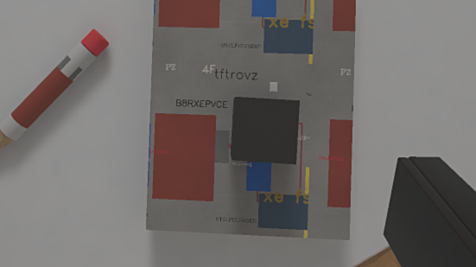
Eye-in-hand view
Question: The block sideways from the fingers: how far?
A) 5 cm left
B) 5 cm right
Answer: B)

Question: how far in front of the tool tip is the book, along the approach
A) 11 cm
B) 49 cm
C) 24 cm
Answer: C)

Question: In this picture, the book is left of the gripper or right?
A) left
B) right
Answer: B)

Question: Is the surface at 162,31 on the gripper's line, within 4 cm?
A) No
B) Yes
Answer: B)

